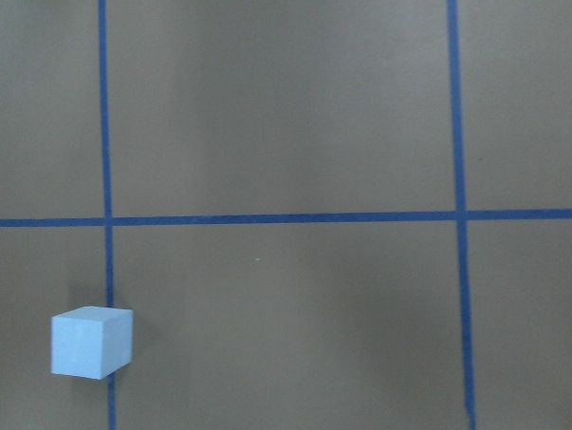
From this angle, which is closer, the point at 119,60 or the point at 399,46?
the point at 399,46

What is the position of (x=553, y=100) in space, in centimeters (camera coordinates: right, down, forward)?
(25.4, -10.9, 41.8)

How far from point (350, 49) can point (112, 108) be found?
25.4 cm

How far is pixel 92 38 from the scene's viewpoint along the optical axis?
46.5 cm

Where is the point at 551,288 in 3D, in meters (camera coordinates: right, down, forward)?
(0.250, 0.069, 0.413)

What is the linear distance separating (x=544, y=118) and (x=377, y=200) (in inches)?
6.91

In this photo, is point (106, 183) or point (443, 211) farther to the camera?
point (106, 183)

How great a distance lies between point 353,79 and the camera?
1.430 ft

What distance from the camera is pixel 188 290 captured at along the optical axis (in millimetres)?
448

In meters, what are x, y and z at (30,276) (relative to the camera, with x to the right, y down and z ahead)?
(-0.274, 0.066, 0.466)

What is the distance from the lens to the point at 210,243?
0.447 metres

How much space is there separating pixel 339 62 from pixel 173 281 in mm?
279

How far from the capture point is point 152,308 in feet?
1.482

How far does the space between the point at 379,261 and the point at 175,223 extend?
21.0cm

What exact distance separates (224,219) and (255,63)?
163 mm

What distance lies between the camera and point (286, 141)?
0.441 m

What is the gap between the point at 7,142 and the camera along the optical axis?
1.550ft

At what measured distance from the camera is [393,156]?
430mm

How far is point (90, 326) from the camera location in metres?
0.404

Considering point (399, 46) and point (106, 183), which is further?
point (106, 183)

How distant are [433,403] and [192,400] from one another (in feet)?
0.783
